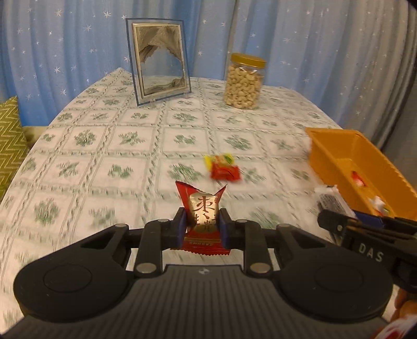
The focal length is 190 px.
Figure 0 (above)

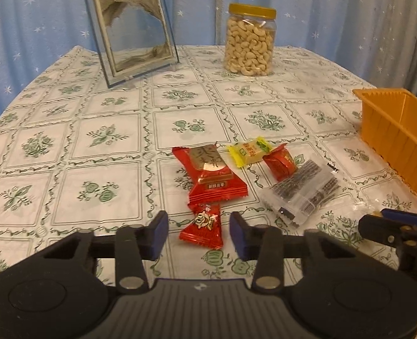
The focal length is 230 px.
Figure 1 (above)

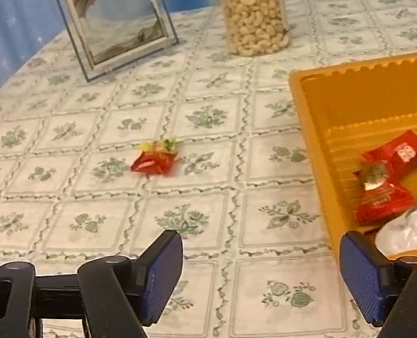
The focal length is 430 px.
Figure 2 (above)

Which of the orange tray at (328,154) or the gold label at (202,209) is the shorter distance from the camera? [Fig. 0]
gold label

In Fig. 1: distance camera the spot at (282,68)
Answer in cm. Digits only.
46

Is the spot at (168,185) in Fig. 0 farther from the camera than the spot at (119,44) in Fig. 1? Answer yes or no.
no

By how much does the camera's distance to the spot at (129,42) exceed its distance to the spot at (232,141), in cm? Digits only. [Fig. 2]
20

